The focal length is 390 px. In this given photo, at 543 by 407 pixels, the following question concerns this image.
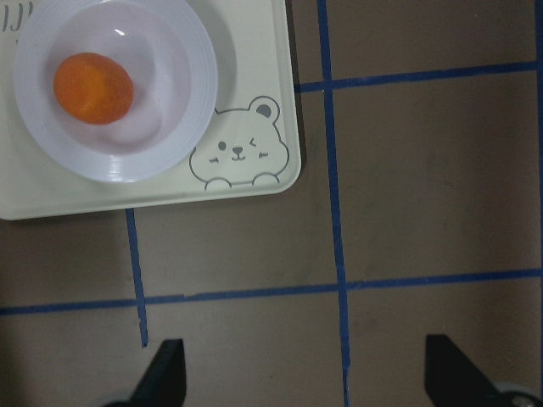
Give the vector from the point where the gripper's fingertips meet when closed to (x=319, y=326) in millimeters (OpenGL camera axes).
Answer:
(44, -92, -319)

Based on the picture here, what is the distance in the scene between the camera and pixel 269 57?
1.447 feet

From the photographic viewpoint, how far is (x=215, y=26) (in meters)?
0.440

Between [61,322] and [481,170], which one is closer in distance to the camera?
[481,170]

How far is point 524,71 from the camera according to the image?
1.426 ft

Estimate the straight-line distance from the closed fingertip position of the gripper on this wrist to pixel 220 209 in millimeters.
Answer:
317

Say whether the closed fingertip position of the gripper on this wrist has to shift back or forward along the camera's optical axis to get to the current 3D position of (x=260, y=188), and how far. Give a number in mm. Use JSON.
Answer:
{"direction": "forward", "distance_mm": 299}

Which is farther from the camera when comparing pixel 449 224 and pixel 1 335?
pixel 1 335

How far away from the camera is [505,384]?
479 mm

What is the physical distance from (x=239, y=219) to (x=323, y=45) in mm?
219

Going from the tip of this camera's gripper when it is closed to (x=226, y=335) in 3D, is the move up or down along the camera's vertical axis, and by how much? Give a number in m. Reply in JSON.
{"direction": "down", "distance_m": 0.103}

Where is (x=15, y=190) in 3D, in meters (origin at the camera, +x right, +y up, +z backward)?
(-0.307, 0.016, -0.468)

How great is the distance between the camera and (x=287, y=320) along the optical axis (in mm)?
478

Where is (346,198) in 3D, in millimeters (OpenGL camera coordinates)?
(85, 5, -459)

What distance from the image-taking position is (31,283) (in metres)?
0.483

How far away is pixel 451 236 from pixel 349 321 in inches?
6.18

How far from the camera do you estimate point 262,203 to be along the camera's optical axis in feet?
1.518

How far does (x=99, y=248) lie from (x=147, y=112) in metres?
0.171

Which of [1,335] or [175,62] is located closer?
[175,62]

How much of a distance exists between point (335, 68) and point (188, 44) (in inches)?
6.57

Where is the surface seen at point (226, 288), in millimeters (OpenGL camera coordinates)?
(-57, -102, -474)

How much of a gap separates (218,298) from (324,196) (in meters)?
0.176

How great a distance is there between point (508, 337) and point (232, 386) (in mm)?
341

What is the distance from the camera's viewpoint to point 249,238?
0.467 meters

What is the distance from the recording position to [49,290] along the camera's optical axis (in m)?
0.483
